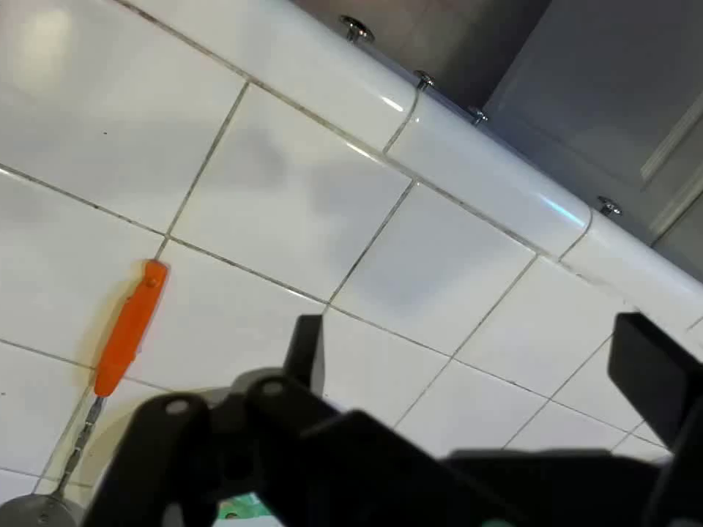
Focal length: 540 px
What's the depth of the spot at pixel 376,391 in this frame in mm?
399 millimetres
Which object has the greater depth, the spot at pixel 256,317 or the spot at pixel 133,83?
the spot at pixel 256,317
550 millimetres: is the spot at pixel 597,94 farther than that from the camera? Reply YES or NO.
YES
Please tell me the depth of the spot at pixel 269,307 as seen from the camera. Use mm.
346 millimetres
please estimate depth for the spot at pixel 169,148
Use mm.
288 millimetres
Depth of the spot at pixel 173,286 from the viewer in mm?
329 millimetres
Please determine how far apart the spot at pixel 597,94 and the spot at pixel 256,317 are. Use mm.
761 millimetres
